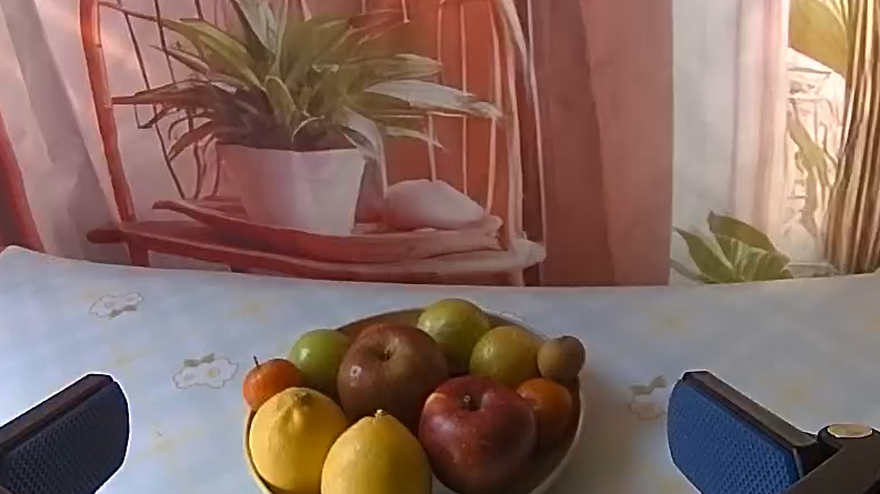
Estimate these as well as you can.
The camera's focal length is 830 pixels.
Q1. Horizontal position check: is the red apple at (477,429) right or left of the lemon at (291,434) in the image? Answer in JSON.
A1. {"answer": "right"}

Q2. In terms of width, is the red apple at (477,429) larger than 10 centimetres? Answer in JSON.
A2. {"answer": false}

